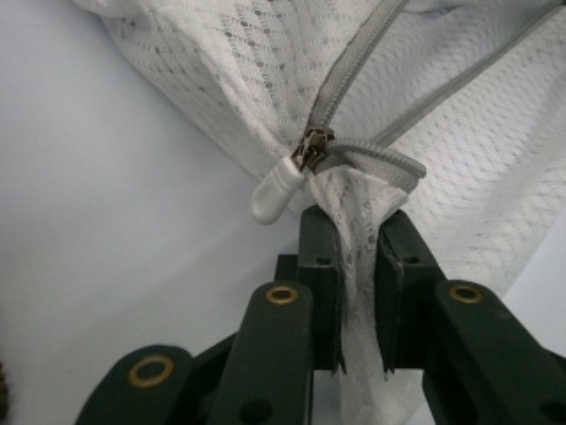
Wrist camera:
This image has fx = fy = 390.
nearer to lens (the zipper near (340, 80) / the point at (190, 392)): the point at (190, 392)
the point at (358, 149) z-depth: 89 millimetres
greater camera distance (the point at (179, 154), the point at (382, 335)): the point at (179, 154)
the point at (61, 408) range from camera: 102 millimetres
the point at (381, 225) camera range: 87 millimetres
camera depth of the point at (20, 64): 162 millimetres
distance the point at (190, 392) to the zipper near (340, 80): 78 millimetres
